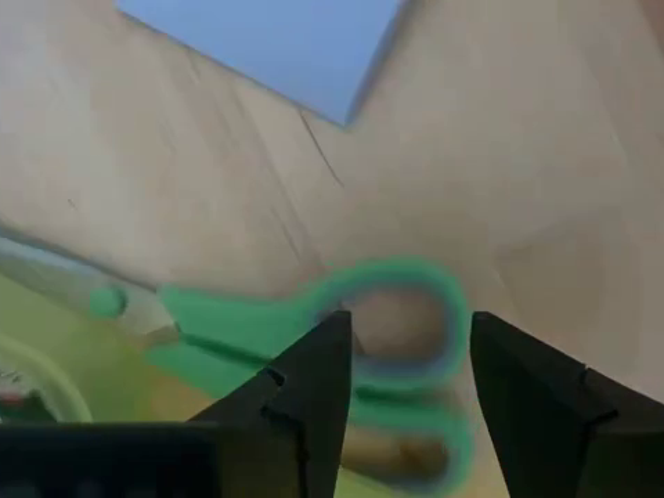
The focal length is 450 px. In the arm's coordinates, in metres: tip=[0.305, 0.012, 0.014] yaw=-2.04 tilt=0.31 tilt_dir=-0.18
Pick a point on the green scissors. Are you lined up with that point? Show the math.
Green scissors: at (234, 331)
Going straight down, the gripper lands at: (417, 310)
Offset right in the image ≈ -0.055 m
Offset up in the image ≈ -0.007 m
Image right, in the arm's axes = (cos(yaw), sin(yaw)) = (cos(-2.04), sin(-2.04)) = (-0.452, -0.892)
Image up, in the arm's axes = (-sin(yaw), cos(yaw)) = (0.892, -0.452)
Move = offset right × image right + offset up × image up = -0.055 × (-0.452, -0.892) + (-0.007) × (0.892, -0.452) = (0.019, 0.052) m
New position = tip + move = (0.305, 0.012) + (0.019, 0.052) = (0.324, 0.064) m
Length of the move = √(0.019² + 0.052²) = 0.055 m
Lined up (within 0.02 m)? 0.055 ≥ 0.02, so no
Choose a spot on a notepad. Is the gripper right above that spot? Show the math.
Notepad: at (305, 46)
Going straight down, the gripper lands at: (417, 310)
Offset right in the image ≈ -0.033 m
Offset up in the image ≈ 0.075 m
Image right, in the arm's axes = (cos(yaw), sin(yaw)) = (cos(-2.04), sin(-2.04)) = (-0.452, -0.892)
Image up, in the arm's axes = (-sin(yaw), cos(yaw)) = (0.892, -0.452)
Move = offset right × image right + offset up × image up = -0.033 × (-0.452, -0.892) + 0.075 × (0.892, -0.452) = (0.082, -0.004) m
New position = tip + move = (0.305, 0.012) + (0.082, -0.004) = (0.387, 0.008) m
Length of the move = √(0.082² + (-0.004)²) = 0.082 m
Lined up (within 0.02 m)? 0.082 ≥ 0.02, so no
